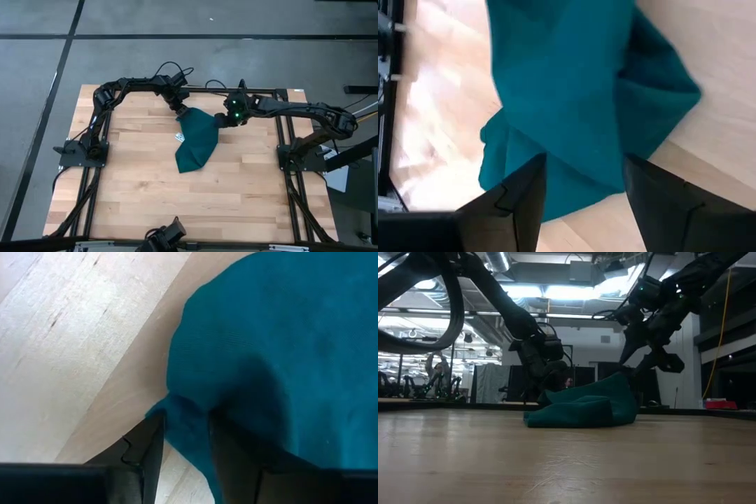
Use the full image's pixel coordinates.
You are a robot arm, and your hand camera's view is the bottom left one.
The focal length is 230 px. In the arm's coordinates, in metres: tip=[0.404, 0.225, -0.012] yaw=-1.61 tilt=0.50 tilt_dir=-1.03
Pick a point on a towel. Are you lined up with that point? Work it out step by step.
Towel: pixel (184, 435)
Where the gripper would land: (184, 420)
Error right in the image: about -0.006 m
Error up in the image: about -0.004 m
Image right, in the arm's axes = (cos(yaw), sin(yaw)) = (cos(-1.61), sin(-1.61)) = (-0.039, -0.999)
Image up, in the arm's axes = (-sin(yaw), cos(yaw)) = (0.999, -0.039)
Move = error right * image right + error up * image up = -0.006 * (-0.039, -0.999) + (-0.004) * (0.999, -0.039) = (-0.004, 0.006) m
Goal = tip + move = (0.404, 0.225) + (-0.004, 0.006) = (0.400, 0.231) m
Distance to move = sqrt((-0.004)^2 + 0.006^2) = 0.007 m
Lined up (within 0.02 m)? 0.007 < 0.02, so yes
